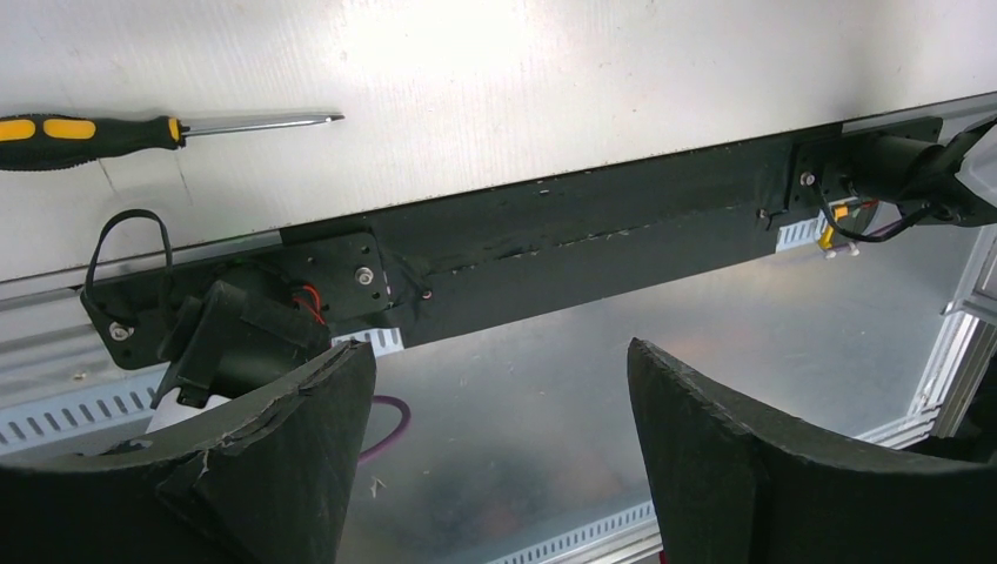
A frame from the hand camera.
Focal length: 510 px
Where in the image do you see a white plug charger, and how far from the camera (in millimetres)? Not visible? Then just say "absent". absent
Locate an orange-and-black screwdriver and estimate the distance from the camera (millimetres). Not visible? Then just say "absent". [95, 127], 288 mm
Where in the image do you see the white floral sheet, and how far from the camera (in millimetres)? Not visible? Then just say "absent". absent
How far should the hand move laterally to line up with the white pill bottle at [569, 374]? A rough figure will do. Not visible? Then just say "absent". absent
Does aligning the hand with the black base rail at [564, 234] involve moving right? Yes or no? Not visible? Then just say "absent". Yes
